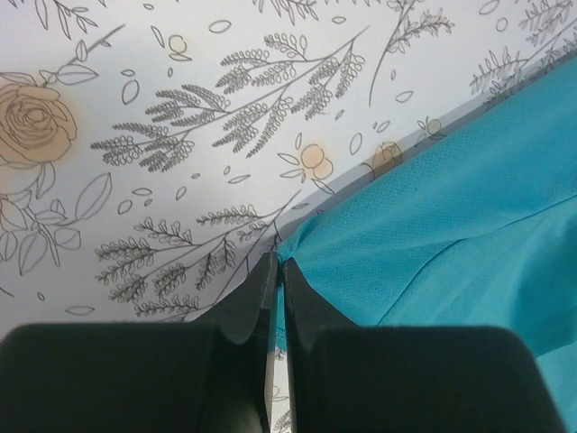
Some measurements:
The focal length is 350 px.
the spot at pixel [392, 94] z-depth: 15.5 cm
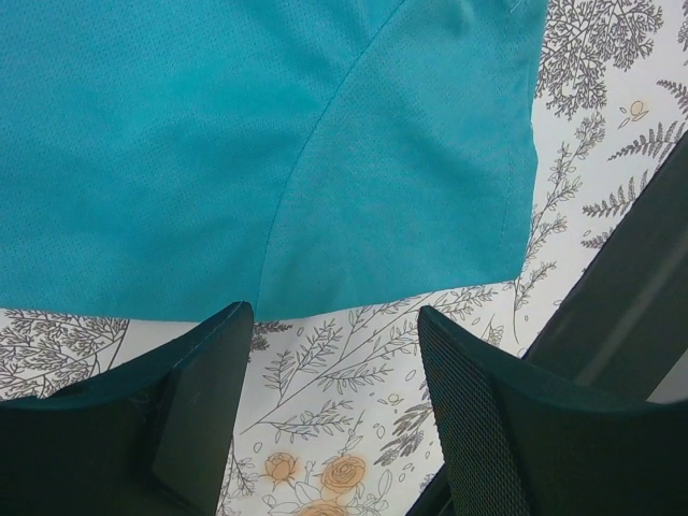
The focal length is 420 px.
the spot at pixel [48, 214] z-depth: 15.8 cm
